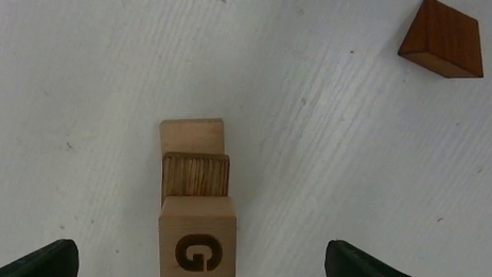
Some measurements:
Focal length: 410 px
Prompt: Sliding the reddish-brown wedge near (443, 39) straight sideways in the image until it meets the wood block tower near (195, 208), which direction would it travel: right or left?
Response: Left.

Prompt: Scanning sideways across the image, starting from which edge, left or right, would the reddish-brown wedge near (443, 39) turn up sooner?
Response: Right.

